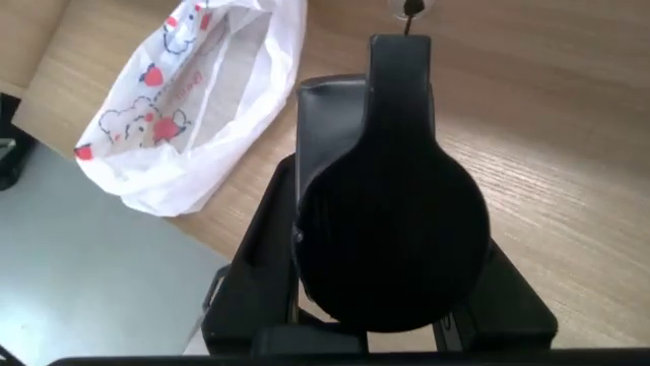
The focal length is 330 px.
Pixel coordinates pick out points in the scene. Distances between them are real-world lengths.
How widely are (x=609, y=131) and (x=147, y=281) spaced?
146.0 centimetres

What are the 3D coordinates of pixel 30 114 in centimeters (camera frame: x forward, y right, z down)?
(57.6, -51.5, -11.8)

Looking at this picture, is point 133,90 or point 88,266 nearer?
point 133,90

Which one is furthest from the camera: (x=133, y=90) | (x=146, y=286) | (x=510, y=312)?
(x=146, y=286)

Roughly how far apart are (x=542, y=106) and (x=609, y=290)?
189 mm

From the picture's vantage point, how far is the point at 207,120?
0.464 m

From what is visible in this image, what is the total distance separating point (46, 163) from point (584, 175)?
6.664 feet

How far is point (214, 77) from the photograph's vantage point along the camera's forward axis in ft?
1.544

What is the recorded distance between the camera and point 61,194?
4.961 ft

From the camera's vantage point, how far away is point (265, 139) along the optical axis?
0.436 m

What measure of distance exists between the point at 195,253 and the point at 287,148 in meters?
1.012

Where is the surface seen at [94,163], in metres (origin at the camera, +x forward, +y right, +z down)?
(0.405, -0.283, -0.023)

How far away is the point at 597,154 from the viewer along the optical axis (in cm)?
32.8

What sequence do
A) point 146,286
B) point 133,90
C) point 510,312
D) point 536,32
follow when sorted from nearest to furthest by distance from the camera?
point 510,312 < point 536,32 < point 133,90 < point 146,286

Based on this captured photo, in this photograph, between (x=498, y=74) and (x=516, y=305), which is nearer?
(x=516, y=305)

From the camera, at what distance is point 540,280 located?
1.066 feet

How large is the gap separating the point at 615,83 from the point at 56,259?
1903 mm

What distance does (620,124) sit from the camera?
0.327 metres

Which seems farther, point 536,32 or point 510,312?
point 536,32

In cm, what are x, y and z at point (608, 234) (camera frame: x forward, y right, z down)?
(31.5, 27.1, 5.0)

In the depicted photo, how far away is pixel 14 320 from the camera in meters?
1.455

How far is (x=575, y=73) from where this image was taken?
346 mm

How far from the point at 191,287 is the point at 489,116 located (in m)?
1.220
